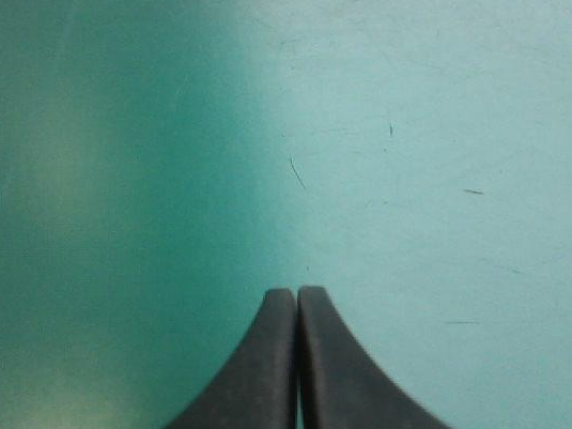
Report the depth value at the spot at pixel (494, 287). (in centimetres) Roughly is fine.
Depth: 24 cm.

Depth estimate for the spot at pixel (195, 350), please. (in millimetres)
I'd estimate 231 mm.

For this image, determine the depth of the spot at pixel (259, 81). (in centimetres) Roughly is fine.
Looks like 28 cm.

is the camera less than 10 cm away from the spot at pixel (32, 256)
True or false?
false

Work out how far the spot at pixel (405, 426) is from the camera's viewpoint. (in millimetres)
It's 68 mm away.

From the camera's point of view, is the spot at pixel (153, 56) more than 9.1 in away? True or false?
true

